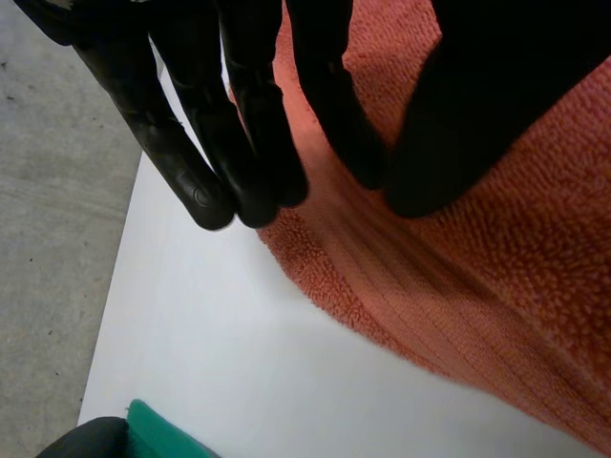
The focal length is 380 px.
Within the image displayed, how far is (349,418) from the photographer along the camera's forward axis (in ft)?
0.474

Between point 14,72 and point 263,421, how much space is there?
0.497m

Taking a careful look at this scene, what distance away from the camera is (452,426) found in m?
0.116

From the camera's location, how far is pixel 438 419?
120 millimetres

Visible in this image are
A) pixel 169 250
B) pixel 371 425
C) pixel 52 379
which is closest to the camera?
pixel 371 425

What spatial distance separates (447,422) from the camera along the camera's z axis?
11.8 cm

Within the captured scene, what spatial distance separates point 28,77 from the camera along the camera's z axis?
0.445 metres

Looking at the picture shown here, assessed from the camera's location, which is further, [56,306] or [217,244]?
[56,306]

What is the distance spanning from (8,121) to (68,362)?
0.938 feet

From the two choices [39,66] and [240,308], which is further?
[39,66]

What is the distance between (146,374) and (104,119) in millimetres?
359

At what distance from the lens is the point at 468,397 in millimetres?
115

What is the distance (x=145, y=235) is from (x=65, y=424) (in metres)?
0.238

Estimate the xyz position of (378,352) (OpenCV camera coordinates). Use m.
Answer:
(0.027, 0.046, 0.142)

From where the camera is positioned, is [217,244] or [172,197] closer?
[217,244]

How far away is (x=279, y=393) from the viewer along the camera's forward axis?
17.6 cm

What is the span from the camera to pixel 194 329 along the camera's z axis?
25.4 centimetres

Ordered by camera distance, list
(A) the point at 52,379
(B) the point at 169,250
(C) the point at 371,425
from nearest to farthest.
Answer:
(C) the point at 371,425 → (B) the point at 169,250 → (A) the point at 52,379

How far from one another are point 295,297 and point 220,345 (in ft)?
0.235

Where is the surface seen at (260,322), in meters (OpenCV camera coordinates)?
(-0.025, 0.048, 0.201)

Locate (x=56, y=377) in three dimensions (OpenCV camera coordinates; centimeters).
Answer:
(-28.4, 16.5, 42.2)

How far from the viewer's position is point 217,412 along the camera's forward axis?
0.210 metres

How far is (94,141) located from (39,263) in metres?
0.167
